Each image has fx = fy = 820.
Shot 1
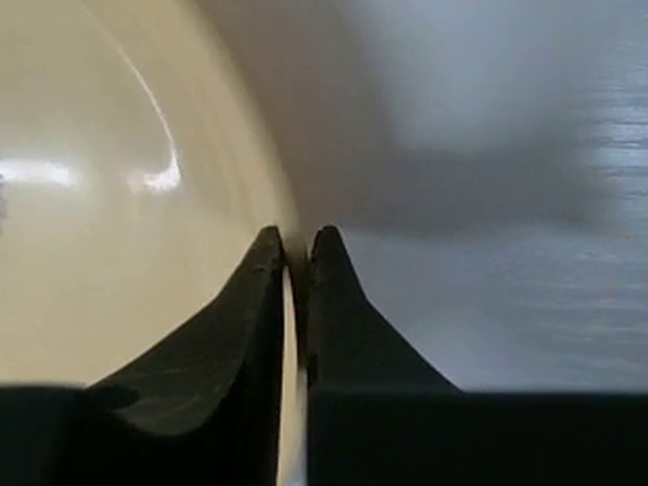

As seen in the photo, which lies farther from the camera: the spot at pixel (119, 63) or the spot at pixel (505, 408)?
spot at pixel (119, 63)
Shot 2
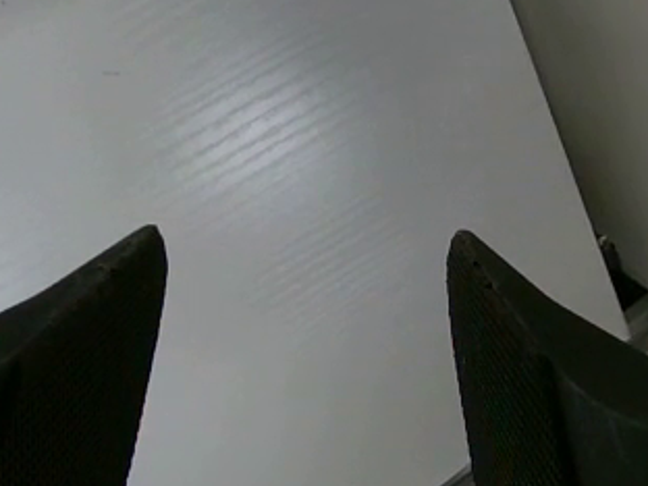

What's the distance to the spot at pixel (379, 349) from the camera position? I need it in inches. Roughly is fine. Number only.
12
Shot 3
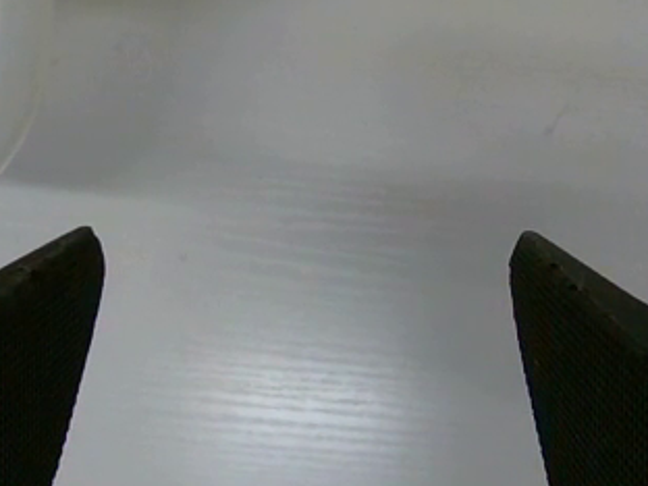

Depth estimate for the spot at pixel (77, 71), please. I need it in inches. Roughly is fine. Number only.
11
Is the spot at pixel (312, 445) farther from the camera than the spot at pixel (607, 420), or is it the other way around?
spot at pixel (312, 445)
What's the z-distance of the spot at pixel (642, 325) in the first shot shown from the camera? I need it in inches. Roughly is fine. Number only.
6
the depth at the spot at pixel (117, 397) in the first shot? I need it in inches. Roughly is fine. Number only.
3
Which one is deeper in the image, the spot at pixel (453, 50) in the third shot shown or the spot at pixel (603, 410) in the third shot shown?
spot at pixel (453, 50) in the third shot shown
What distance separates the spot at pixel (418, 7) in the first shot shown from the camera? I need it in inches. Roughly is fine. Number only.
5
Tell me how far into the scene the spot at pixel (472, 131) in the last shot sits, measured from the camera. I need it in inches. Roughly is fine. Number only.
12
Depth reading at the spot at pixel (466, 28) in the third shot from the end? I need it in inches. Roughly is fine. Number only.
5
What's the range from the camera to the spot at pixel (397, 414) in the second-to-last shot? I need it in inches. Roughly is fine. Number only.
13
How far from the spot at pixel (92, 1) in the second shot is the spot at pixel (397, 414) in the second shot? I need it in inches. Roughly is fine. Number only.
8
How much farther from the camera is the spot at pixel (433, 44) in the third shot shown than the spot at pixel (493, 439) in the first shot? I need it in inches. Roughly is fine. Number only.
10
